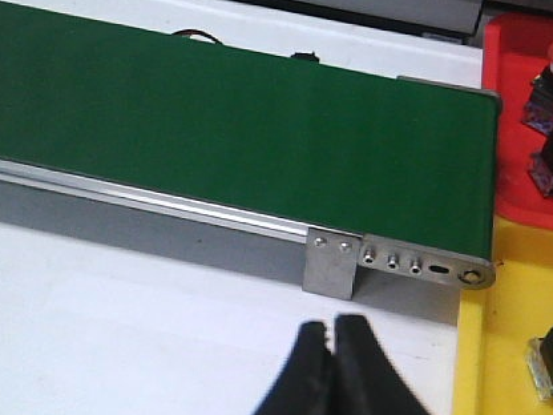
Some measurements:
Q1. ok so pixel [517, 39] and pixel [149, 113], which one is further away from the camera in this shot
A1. Pixel [517, 39]

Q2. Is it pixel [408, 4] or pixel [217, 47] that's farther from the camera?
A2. Pixel [408, 4]

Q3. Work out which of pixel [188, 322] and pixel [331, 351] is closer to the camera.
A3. Pixel [331, 351]

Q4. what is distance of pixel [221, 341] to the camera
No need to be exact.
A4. Approximately 0.42 metres

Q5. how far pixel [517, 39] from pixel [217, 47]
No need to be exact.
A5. Approximately 0.29 metres

